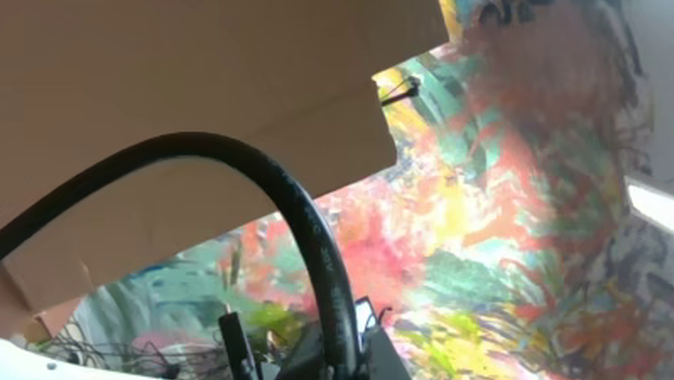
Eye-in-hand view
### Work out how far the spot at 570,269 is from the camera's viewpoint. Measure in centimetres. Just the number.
243.4

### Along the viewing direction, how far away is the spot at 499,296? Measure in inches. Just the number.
97.7

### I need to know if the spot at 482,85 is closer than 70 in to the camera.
no

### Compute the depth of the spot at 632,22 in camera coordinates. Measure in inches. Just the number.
80.6

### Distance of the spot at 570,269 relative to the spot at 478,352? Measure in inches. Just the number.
22.2

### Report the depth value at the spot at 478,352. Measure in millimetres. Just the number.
2564

